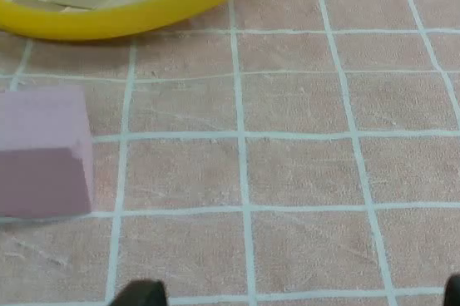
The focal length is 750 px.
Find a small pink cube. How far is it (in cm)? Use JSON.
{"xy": [34, 138], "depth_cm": 26.0}
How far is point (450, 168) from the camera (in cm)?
30.8
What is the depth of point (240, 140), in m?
0.31
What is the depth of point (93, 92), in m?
0.33
